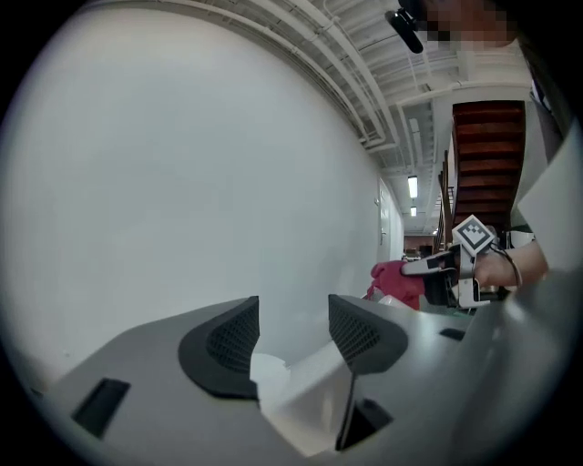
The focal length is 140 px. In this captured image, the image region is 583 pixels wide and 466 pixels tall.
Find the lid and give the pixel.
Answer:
(300, 390)

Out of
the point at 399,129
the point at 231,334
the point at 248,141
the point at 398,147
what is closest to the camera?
the point at 231,334

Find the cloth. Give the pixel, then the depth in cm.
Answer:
[397, 278], 23.3 cm

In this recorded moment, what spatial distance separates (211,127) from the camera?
1.448 feet

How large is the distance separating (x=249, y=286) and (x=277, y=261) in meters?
0.178

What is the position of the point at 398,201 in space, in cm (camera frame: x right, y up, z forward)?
(344.6, 98.2, 371.5)

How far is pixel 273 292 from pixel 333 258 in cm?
56.3

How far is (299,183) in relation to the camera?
2.540 feet

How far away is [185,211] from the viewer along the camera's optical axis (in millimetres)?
403

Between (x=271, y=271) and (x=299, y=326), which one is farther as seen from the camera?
(x=299, y=326)

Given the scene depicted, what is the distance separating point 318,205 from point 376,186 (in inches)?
69.34

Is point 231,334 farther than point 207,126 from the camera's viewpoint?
No

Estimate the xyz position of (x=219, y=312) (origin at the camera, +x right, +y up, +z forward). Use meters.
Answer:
(-0.040, -0.045, 0.065)

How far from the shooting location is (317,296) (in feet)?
2.869

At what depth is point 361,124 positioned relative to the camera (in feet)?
4.379

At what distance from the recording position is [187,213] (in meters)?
0.407

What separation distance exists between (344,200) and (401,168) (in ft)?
7.164

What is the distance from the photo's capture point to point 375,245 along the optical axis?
183.5cm

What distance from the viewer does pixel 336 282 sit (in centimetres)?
104.6
